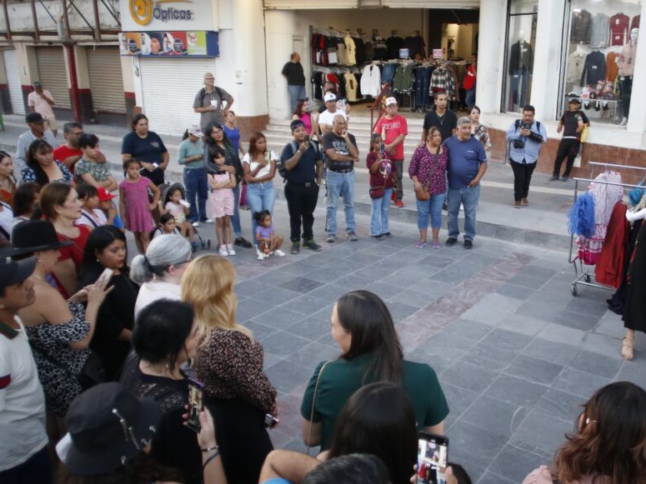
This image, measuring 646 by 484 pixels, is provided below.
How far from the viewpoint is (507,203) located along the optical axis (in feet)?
33.6

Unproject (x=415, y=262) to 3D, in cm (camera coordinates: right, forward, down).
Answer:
(124, 808, 28)

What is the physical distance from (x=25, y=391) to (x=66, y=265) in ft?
4.93

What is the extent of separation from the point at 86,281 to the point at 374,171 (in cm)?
503

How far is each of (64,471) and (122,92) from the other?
2045 cm

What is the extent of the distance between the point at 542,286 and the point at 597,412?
532cm

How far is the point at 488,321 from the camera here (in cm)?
620

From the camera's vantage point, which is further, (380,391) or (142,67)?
(142,67)

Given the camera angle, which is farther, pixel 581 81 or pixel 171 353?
pixel 581 81

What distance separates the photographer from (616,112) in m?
11.8

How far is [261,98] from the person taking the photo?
1677 cm

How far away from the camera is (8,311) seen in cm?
291

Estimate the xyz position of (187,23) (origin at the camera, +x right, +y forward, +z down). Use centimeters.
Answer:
(-349, 1676, -573)

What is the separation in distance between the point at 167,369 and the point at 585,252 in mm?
5310

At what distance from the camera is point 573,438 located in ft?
7.03

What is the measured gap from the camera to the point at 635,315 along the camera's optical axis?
522 centimetres

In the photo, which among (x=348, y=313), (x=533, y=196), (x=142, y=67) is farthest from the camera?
(x=142, y=67)

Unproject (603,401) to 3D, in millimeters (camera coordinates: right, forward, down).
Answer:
(998, 2081, 572)

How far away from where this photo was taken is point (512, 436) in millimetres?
4248

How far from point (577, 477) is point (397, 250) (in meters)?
6.58

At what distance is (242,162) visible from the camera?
8.20m

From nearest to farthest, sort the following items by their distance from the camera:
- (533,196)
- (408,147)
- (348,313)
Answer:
(348,313)
(533,196)
(408,147)
